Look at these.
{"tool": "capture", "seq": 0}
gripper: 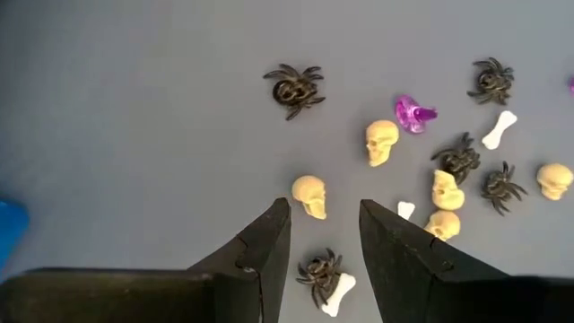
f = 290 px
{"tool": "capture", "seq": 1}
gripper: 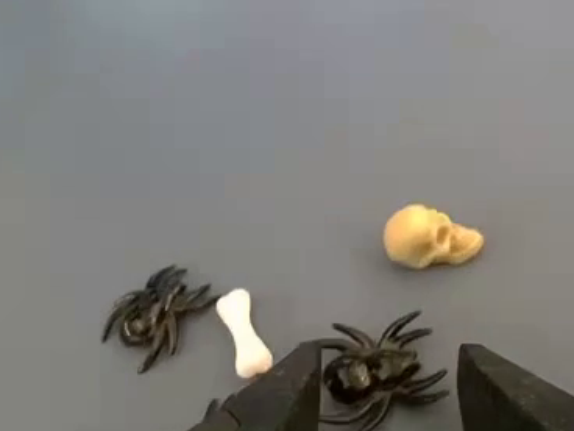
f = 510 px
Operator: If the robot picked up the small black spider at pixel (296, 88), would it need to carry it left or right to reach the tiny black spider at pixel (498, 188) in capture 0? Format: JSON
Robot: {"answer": "right"}
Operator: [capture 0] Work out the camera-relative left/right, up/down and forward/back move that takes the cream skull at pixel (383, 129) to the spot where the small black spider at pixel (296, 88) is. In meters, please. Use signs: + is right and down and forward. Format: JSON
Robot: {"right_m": -0.045, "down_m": -0.021, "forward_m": -0.002}
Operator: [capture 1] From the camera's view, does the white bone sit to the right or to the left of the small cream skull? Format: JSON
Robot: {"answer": "left"}
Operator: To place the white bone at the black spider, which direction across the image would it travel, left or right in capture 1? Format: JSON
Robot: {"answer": "left"}
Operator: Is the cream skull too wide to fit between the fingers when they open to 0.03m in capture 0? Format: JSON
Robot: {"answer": false}
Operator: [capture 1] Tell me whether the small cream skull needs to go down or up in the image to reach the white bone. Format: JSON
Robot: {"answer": "down"}
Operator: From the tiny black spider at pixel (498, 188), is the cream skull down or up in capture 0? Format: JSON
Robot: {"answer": "up"}
